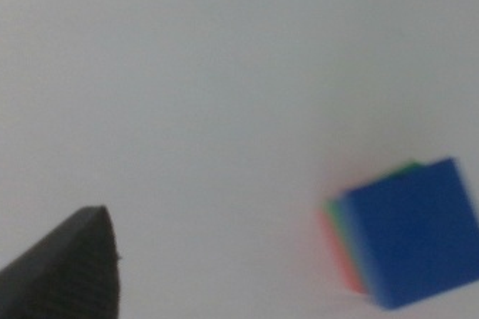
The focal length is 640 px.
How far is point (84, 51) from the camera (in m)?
0.426
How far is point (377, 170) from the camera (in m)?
0.418
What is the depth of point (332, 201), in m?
0.411
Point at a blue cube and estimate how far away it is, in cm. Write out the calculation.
Pixel: (421, 232)
Edge pixels: (396, 175), (437, 292)
Apparent size = √((437 - 396)² + (292 - 175)²) = 124 px
Physical size ≈ 5.2 cm
Depth = focal length × physical size / apparent size = 640 × 5.2 / 124 = 26.8 cm
